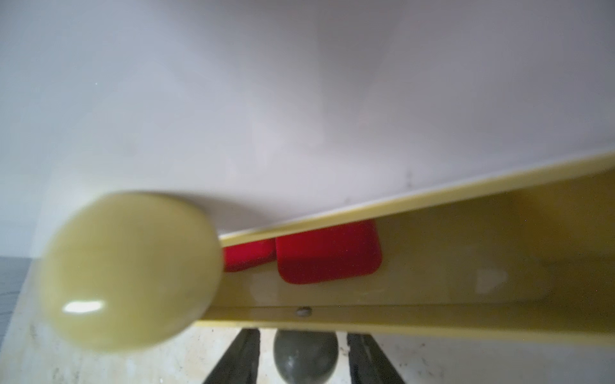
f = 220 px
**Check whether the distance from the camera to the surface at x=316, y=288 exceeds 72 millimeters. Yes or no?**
Yes.

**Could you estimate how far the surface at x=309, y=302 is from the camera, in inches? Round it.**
About 5 inches from the camera.

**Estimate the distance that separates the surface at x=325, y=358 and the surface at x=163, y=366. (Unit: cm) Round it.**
~17 centimeters

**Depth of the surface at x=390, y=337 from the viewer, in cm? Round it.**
The surface at x=390, y=337 sits about 11 centimeters away.

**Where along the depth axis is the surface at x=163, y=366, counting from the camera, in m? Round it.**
Estimated at 0.18 meters.

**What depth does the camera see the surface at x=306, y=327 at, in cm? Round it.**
About 8 centimeters from the camera.

